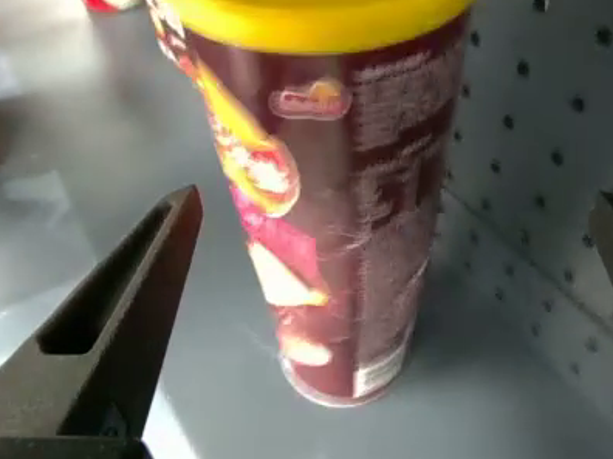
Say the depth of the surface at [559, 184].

approx. 7.4 in

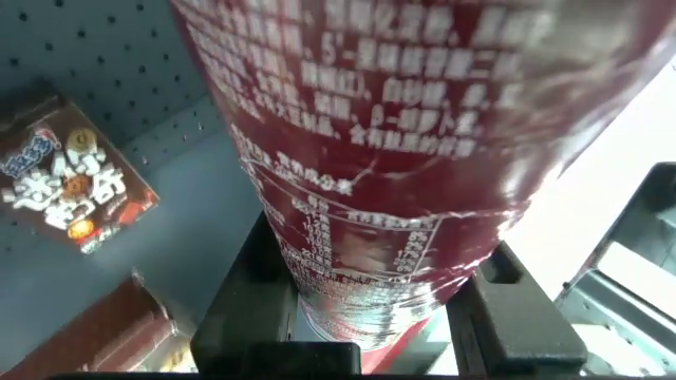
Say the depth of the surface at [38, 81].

approx. 10.3 in

